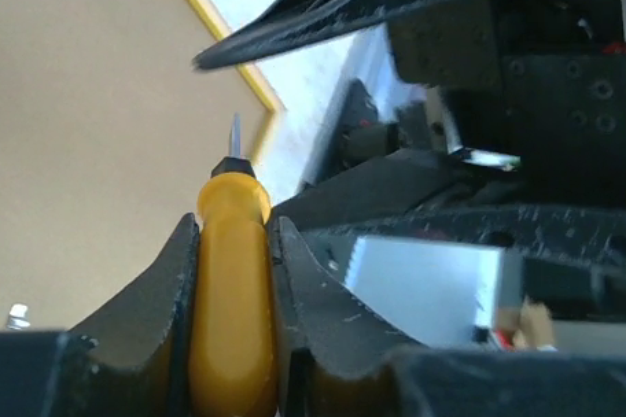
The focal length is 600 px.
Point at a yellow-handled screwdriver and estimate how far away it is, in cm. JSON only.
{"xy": [231, 347], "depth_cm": 9.8}
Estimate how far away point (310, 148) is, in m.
0.636
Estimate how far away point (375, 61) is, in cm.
77.7
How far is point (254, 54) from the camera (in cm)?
17.9
